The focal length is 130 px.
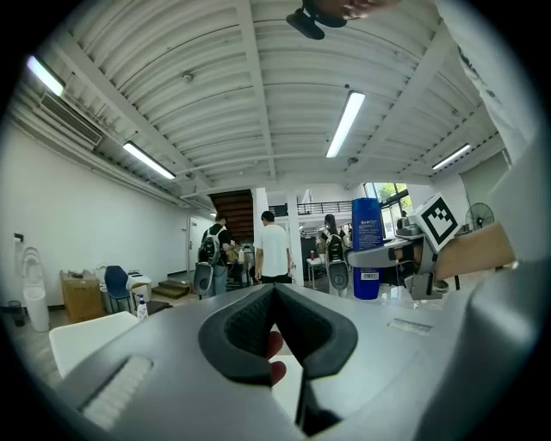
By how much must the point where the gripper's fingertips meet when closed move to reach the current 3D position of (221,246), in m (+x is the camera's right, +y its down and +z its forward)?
(-0.824, 0.352, 1.764)

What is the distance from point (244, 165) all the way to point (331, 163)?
2.01 metres

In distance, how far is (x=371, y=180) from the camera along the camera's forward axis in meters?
2.98

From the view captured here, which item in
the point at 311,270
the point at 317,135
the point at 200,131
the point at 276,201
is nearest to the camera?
the point at 200,131

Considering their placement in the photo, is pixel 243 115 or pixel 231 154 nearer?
pixel 243 115

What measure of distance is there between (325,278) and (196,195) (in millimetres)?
4257

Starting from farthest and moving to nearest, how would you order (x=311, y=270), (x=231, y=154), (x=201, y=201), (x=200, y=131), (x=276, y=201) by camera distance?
(x=276, y=201) → (x=201, y=201) → (x=311, y=270) → (x=231, y=154) → (x=200, y=131)

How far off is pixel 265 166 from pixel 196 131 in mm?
1571

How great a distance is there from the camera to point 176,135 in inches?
61.51

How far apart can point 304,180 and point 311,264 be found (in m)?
1.94

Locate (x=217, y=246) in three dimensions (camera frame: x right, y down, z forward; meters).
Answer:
(-0.851, 0.391, 1.796)

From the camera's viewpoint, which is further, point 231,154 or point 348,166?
point 348,166

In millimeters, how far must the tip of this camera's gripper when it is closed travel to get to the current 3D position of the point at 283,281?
1741

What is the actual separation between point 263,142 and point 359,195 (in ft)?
28.49

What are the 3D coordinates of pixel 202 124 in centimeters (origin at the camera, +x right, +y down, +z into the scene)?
(-106.3, -140.4, 150.3)

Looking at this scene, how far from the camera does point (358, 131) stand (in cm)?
174.9

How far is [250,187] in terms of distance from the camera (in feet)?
10.37

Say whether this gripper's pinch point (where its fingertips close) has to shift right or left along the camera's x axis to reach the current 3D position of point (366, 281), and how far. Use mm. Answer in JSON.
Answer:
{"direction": "right", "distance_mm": 145}

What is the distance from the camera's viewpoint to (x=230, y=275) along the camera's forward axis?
9.274ft

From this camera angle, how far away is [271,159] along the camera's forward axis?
7.476ft

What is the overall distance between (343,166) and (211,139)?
2.93 metres

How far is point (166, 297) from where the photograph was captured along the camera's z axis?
86.46 inches

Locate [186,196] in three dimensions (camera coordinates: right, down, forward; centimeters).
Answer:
(-247.1, -65.0, 317.6)

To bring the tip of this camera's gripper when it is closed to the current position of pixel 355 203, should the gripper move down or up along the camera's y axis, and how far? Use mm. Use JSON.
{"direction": "up", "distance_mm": 83}

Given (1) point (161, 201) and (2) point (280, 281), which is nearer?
(2) point (280, 281)

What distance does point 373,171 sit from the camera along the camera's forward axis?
299.0 cm

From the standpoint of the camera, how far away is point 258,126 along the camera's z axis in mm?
1715
